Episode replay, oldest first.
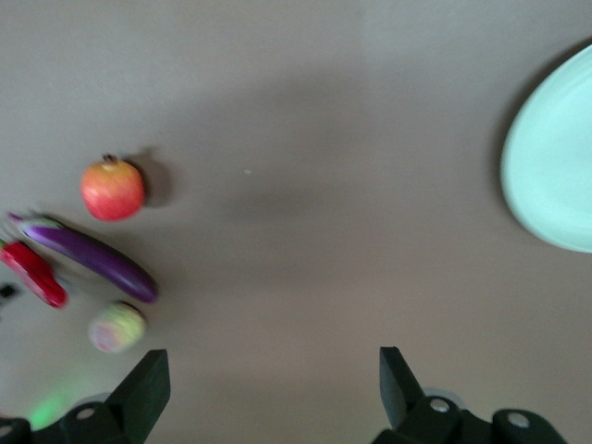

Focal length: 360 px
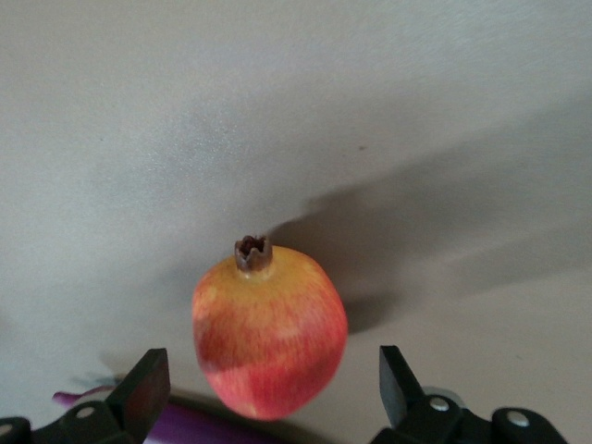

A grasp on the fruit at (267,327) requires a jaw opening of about 6.9 cm.
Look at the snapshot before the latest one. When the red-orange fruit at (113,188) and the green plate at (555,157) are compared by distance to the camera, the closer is the green plate.
